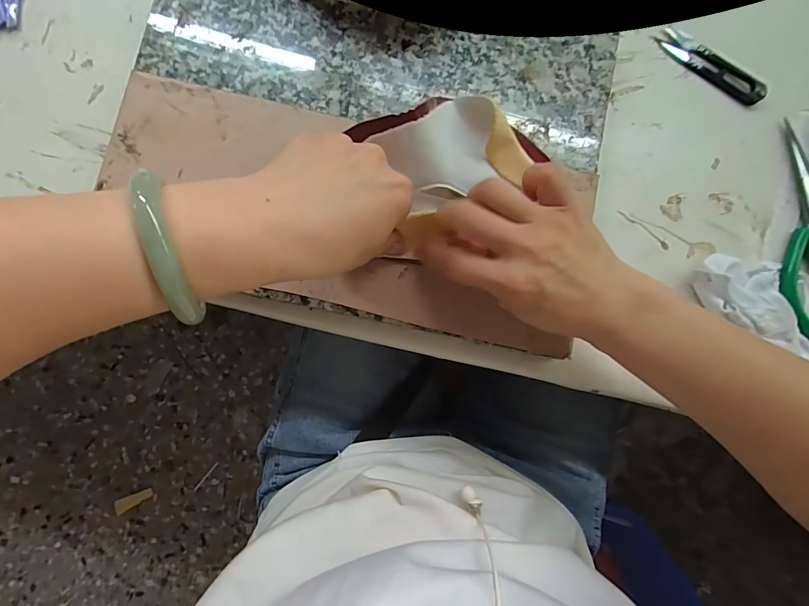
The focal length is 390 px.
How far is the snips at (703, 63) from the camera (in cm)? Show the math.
Edge pixels: (658, 34), (762, 99)
Actual size ≈ 10.7 cm
Apparent size = √((762 − 658)² + (99 − 34)²) = 123 px
Distance = focal length × actual size / apparent size = 390 × 10.7 / 123 = 33.9 cm
